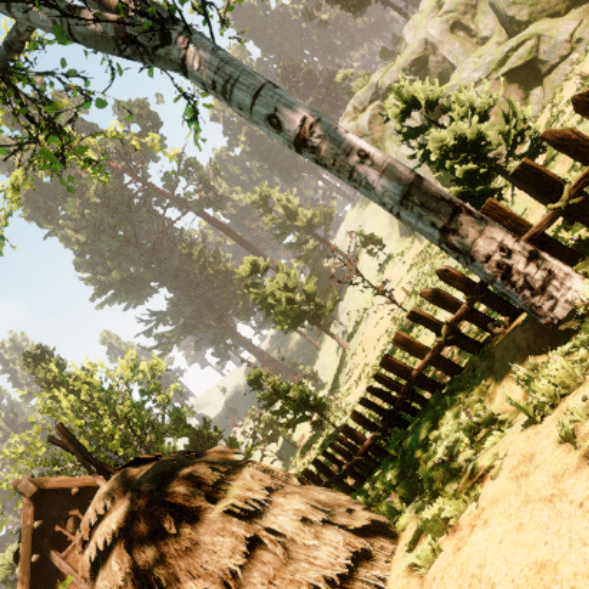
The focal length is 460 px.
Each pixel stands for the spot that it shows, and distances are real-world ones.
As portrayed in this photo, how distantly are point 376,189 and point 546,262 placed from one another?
2068mm

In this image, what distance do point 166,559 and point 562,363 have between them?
152 inches

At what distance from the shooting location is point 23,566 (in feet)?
42.6

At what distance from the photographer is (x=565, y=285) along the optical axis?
514cm

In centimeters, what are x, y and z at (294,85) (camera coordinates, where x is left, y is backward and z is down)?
(21, -7398, -3120)

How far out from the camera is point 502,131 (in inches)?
288

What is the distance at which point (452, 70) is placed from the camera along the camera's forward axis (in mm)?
32494

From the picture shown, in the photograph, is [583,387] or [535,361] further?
[535,361]

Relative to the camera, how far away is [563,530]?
102 inches

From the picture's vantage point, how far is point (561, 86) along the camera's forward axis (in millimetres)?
20865

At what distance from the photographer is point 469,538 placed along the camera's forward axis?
11.0 feet

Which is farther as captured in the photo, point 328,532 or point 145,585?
point 328,532

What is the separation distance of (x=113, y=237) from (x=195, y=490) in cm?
6820

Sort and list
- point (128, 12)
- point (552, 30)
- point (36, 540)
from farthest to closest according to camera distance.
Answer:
1. point (552, 30)
2. point (36, 540)
3. point (128, 12)

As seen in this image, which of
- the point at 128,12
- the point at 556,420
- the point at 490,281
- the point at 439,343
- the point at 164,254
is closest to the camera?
the point at 556,420

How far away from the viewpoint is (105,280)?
234 ft

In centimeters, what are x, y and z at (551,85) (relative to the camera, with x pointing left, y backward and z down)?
(-1107, -2148, -887)

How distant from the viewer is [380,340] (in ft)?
95.8

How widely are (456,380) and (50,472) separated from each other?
2271 centimetres

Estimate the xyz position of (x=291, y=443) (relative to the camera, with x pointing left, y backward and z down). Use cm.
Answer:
(35, -4425, 1503)

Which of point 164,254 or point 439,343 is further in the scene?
point 164,254

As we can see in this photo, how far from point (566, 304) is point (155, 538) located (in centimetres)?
492

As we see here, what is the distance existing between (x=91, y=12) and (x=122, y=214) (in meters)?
65.8
